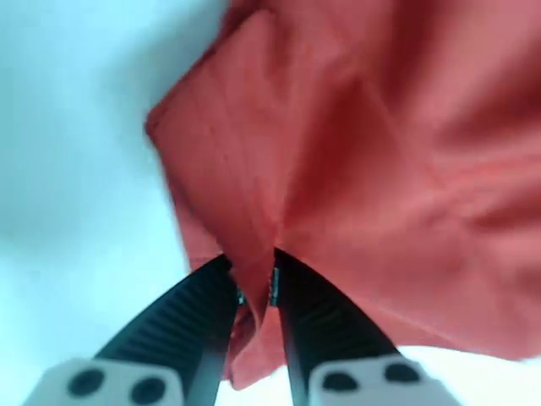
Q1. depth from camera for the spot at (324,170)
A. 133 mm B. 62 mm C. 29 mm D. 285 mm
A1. A

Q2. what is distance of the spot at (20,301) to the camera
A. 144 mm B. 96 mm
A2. A

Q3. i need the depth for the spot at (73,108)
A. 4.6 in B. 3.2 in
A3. A

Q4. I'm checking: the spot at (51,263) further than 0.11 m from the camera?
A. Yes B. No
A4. A

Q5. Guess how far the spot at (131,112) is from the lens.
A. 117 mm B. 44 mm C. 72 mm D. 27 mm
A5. A

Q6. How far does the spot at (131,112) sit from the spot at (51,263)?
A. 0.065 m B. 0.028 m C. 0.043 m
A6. A

